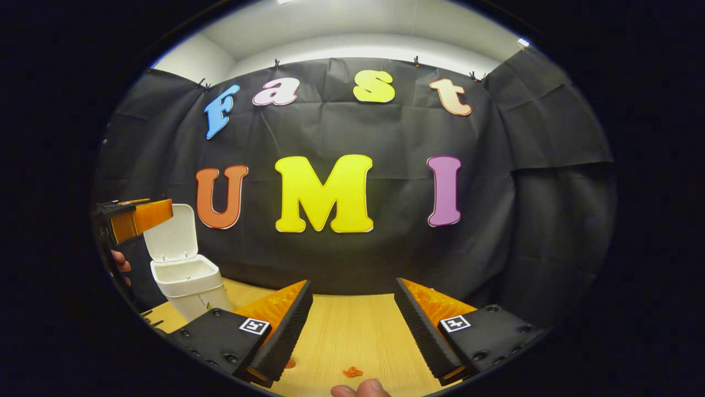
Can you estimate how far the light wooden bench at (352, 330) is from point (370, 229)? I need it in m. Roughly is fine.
0.42 metres
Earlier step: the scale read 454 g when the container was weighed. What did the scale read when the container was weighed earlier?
The scale read 454 g.
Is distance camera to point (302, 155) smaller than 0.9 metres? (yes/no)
yes
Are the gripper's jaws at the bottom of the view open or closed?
They are open
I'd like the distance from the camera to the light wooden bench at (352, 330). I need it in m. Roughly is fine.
0.44 metres
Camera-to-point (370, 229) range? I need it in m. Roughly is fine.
0.62 metres
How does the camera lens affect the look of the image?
Round fisheye view, black edges
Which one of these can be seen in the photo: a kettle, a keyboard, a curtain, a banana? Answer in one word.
Curtain
